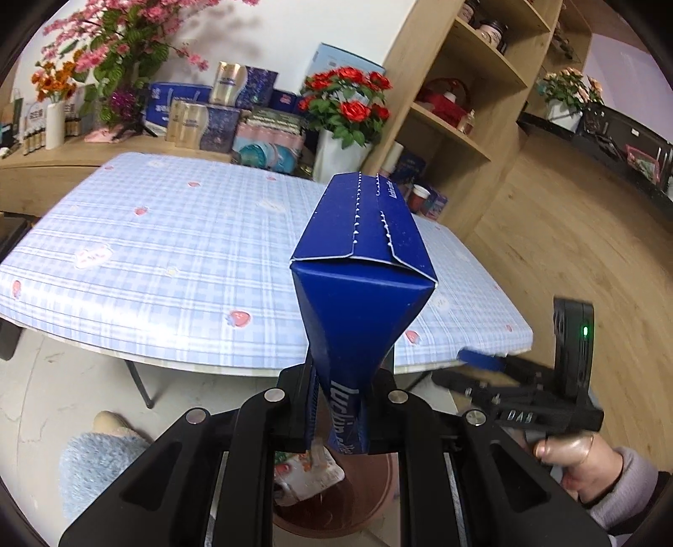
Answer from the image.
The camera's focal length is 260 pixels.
Query: Depth to the spot at pixel (x=511, y=255), please.
Result: about 810 millimeters
Query: Depth to the spot at pixel (x=271, y=231), please.
Result: about 459 millimeters
Query: Depth to the spot at pixel (x=185, y=401), please.
Result: about 582 millimeters
